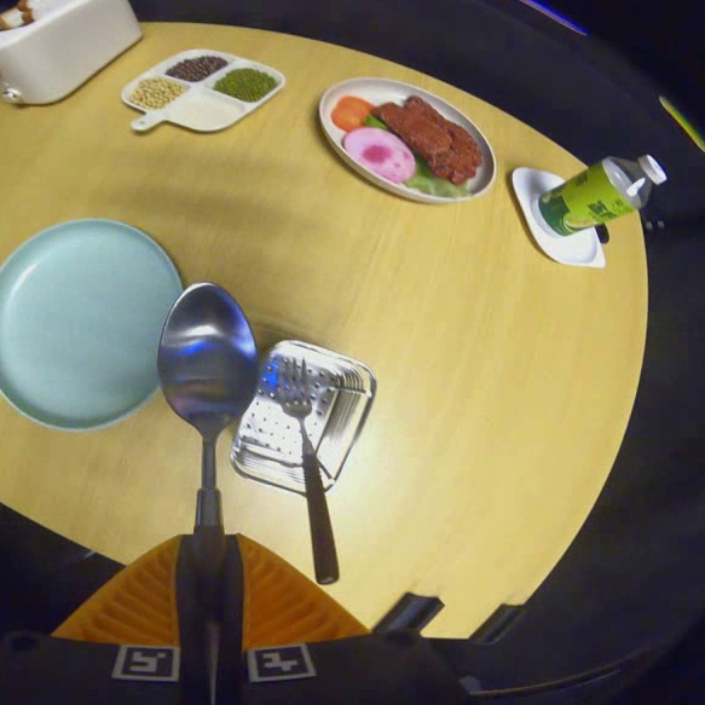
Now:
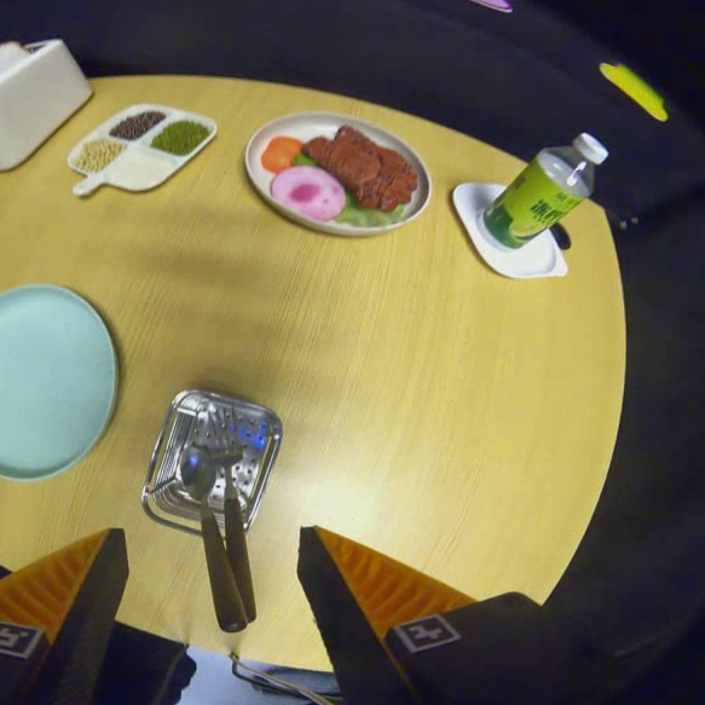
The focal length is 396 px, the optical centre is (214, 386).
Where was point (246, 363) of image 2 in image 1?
[313, 316]
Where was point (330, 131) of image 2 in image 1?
[400, 98]
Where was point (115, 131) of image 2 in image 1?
[173, 71]
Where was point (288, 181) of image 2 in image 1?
[360, 141]
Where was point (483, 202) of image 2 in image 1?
[538, 188]
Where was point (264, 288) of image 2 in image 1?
[334, 243]
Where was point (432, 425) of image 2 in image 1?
[479, 392]
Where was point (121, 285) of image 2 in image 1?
[185, 227]
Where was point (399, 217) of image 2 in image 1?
[466, 190]
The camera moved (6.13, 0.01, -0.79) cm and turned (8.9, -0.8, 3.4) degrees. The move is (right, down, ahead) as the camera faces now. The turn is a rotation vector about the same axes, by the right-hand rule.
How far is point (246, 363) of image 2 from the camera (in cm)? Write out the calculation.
In image 1: (313, 316)
Lens distortion: too large to triangulate
Depth by eye ≈ 34.7 cm
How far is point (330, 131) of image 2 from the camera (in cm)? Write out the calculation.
In image 1: (400, 98)
Lens distortion: too large to triangulate
Depth by eye ≈ 36.8 cm
